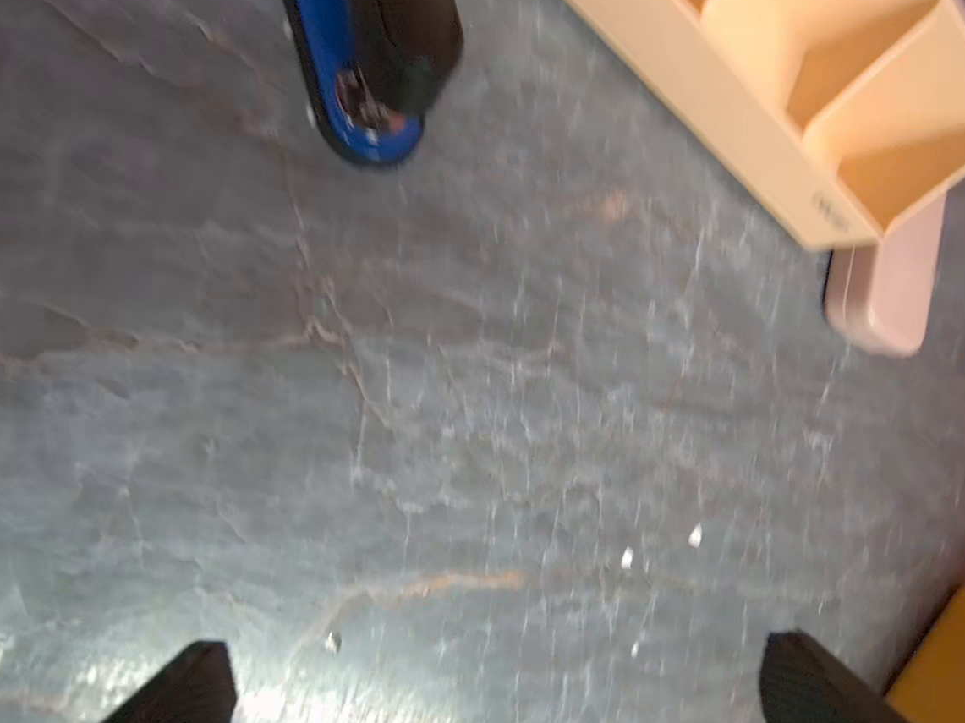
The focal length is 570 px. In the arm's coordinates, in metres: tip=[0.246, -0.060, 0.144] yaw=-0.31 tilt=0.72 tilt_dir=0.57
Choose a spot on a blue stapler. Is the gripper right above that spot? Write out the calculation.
Blue stapler: at (377, 34)
Spot straight below the gripper: (324, 509)
Error right in the image ≈ 0.000 m
Error up in the image ≈ 0.138 m
Image right, in the arm's axes = (cos(yaw), sin(yaw)) = (cos(-0.31), sin(-0.31)) = (0.952, -0.305)
Image up, in the arm's axes = (-sin(yaw), cos(yaw)) = (0.305, 0.952)
Move = error right × image right + error up × image up = 0.000 × (0.952, -0.305) + 0.138 × (0.305, 0.952) = (0.042, 0.131) m
New position = tip + move = (0.246, -0.060) + (0.042, 0.131) = (0.288, 0.071) m
Length of the move = √(0.042² + 0.131²) = 0.138 m
Lined up (within 0.02 m)? 0.138 ≥ 0.02, so no
